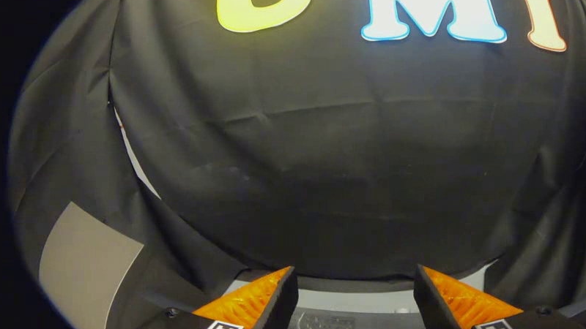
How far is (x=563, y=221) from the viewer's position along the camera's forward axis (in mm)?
378

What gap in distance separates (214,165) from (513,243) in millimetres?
1245

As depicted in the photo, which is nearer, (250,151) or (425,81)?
(425,81)

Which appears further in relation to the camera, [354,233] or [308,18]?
[354,233]

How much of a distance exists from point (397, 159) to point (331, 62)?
34.5 cm

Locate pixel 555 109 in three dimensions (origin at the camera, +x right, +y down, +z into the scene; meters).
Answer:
(0.750, -0.226, 0.366)

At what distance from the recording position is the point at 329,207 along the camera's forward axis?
745 millimetres

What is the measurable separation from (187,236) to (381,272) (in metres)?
0.841

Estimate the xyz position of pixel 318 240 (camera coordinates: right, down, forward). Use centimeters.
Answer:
(8.2, 32.0, 83.7)

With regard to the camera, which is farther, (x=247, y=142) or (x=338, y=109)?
(x=247, y=142)

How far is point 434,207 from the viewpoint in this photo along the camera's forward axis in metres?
0.639

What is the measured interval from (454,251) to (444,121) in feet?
2.043

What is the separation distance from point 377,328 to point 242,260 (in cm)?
90.2

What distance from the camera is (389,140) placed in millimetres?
585

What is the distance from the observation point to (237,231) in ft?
3.024

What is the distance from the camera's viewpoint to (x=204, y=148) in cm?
77.2

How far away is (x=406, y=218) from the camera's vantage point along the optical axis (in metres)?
0.685

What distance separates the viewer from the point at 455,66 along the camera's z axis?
1.405 ft

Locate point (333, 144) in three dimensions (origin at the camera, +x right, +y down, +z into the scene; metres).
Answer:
(0.108, -0.063, 0.642)

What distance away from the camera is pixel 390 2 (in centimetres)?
41.2

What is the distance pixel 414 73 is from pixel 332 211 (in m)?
0.532
